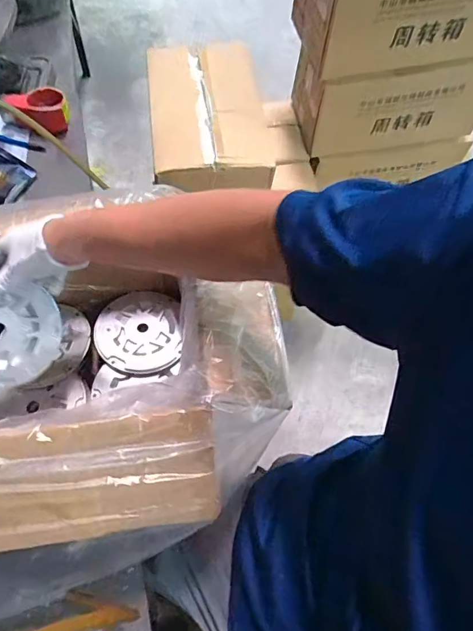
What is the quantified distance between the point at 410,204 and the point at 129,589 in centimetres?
53.3

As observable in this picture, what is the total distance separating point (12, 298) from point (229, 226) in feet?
0.926

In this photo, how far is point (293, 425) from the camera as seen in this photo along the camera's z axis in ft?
4.204

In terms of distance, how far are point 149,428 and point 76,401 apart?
0.200 m

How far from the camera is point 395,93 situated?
3.450ft

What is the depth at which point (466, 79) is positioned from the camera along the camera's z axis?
3.480 ft

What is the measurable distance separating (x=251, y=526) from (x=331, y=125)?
0.966 m

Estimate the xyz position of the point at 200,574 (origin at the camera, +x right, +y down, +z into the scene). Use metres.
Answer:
(-0.050, 0.327, 0.566)

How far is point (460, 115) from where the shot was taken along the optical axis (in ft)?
3.806

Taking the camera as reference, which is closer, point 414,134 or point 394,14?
point 394,14

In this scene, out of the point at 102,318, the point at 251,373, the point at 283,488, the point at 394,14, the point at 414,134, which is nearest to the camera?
the point at 251,373

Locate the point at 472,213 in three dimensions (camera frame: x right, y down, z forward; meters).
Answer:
(0.114, -0.051, 0.232)

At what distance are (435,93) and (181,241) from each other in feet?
3.151

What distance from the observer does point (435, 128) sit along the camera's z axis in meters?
1.186

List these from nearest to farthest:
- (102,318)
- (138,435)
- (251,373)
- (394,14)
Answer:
(138,435) → (251,373) → (102,318) → (394,14)

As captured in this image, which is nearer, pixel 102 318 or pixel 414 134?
pixel 102 318

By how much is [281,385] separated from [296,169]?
0.853 m

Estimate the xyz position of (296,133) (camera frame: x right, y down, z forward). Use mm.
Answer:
(160, -520, 1278)

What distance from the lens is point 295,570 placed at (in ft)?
1.582

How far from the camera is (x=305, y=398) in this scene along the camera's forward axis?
4.276ft

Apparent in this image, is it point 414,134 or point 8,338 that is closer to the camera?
point 8,338

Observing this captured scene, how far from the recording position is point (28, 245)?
439mm

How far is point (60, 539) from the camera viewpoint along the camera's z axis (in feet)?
1.419
